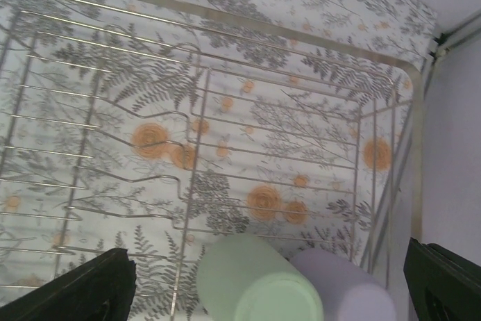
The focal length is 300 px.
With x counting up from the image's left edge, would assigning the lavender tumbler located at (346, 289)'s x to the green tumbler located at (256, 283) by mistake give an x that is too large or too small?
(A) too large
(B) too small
A
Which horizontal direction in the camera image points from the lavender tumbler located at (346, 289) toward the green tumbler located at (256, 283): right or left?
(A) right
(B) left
B
